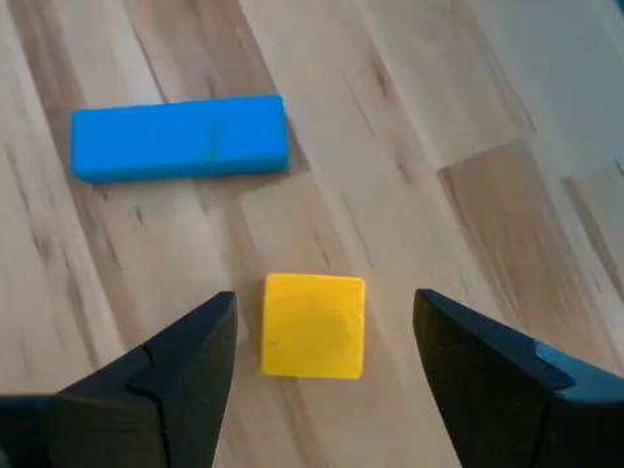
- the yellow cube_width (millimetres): 34
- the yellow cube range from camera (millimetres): 140
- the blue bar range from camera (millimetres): 151
